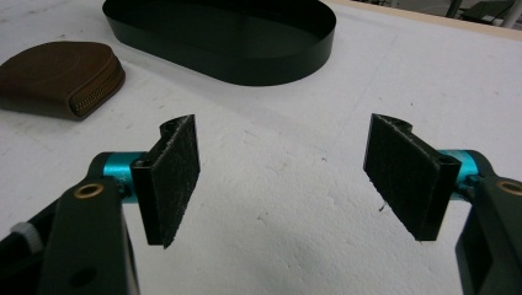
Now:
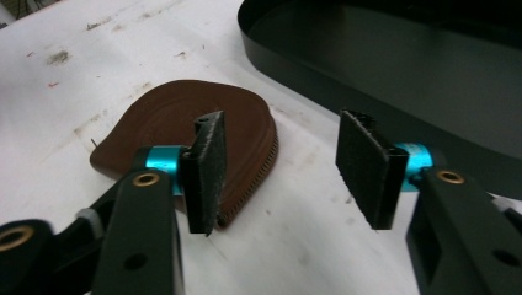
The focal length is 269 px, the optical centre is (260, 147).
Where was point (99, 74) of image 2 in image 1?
out of view
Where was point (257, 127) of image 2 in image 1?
[103, 59]
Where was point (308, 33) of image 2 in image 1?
[161, 20]
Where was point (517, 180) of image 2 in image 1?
[242, 71]
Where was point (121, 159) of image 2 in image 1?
[0, 84]
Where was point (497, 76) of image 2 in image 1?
[264, 36]
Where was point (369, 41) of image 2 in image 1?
[200, 22]
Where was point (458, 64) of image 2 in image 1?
[247, 31]
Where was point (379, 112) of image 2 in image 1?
[181, 49]
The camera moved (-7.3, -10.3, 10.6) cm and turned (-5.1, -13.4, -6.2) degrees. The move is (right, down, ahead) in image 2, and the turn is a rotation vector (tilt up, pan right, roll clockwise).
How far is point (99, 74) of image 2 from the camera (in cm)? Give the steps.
Same point in image 1: out of view, so can't triangulate
Estimated depth: about 27.0 cm
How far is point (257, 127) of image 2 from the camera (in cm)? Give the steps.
Same point in image 1: (103, 59)
Lens distortion: small
Without the rotation = (103, 59) rotated by (5.1, 13.4, 6.2) degrees = (185, 29)
Parallax in y = 29 - 127 = -98 px
Pixels from centre = 29 - 147 = -118 px
Depth = (focal length * move down - pixels from centre * move ahead) / parallax = (269 * (-10.3) - (-118) * 10.6) / (-98) = (-2770.7 - (-1250.8)) / (-98) = -1519.9 / (-98) = 15.5 cm
